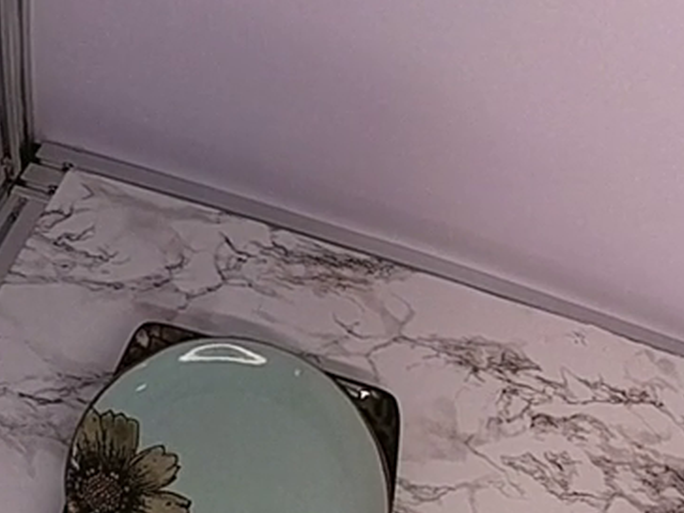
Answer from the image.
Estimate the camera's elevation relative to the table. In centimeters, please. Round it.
approx. 40 centimetres
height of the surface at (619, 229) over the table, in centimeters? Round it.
approx. 9 centimetres
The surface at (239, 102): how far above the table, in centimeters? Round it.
approx. 8 centimetres
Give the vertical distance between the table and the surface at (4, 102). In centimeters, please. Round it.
approx. 4 centimetres
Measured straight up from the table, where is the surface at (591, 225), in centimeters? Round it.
approx. 8 centimetres
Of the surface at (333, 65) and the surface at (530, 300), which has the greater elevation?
the surface at (333, 65)
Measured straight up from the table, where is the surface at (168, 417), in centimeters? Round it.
approx. 2 centimetres
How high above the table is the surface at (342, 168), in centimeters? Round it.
approx. 5 centimetres
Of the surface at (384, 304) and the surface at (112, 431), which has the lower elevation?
the surface at (384, 304)
